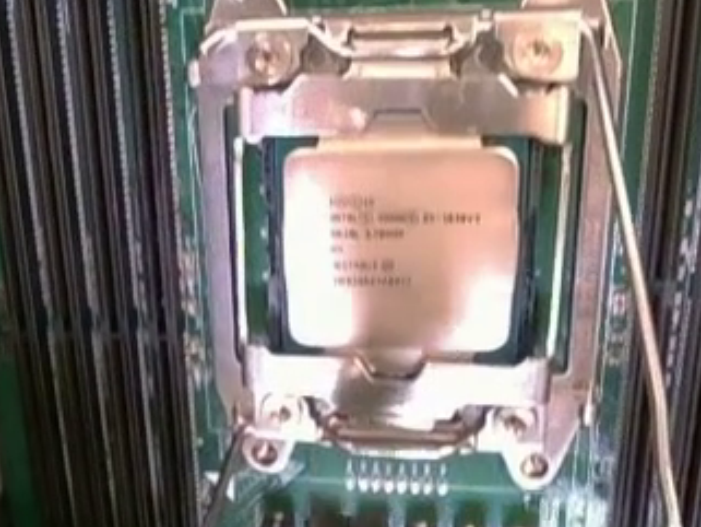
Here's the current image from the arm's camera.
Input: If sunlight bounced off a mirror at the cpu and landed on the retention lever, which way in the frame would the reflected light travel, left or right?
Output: Right
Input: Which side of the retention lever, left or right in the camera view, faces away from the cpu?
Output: Right
